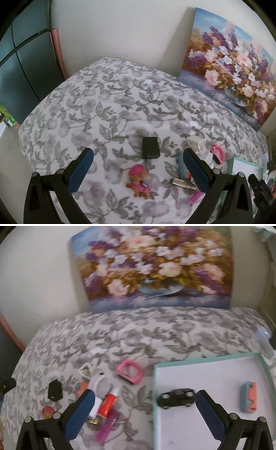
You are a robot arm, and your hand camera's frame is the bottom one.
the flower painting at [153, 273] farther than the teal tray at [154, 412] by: 20.7cm
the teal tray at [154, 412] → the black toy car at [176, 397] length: 4.5cm
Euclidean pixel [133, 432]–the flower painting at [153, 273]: 45.8cm
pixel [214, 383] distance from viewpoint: 20.6cm
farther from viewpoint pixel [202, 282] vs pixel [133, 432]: pixel [202, 282]
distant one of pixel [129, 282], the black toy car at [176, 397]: pixel [129, 282]
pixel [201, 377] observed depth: 22.4cm
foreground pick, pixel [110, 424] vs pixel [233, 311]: pixel [110, 424]
